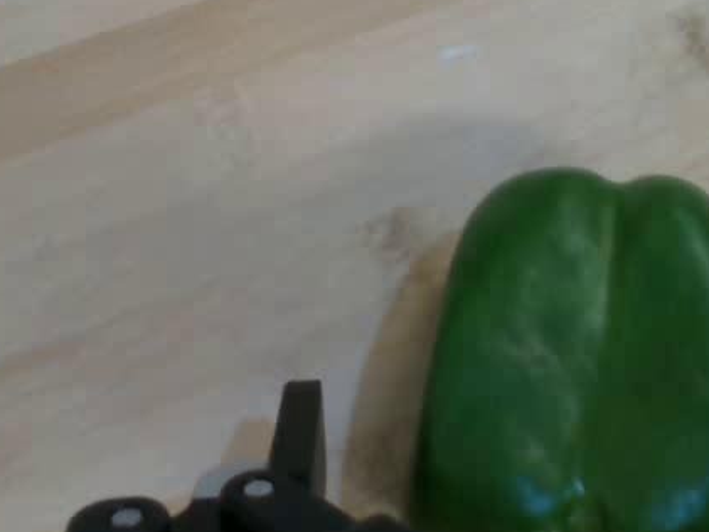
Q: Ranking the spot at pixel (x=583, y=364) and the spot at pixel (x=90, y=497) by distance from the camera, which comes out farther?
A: the spot at pixel (x=90, y=497)
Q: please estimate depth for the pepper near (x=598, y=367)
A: approx. 18.7 centimeters
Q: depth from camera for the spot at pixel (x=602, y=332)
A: approx. 18.9 centimeters
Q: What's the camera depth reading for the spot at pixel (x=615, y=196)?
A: approx. 20.6 centimeters
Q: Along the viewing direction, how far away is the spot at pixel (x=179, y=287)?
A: approx. 25.1 centimeters
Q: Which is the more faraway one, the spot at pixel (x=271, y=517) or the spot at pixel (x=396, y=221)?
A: the spot at pixel (x=396, y=221)
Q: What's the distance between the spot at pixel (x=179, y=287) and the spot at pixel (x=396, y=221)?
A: approx. 5.7 centimeters
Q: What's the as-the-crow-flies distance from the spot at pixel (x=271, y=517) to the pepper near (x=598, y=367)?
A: approx. 8.5 centimeters
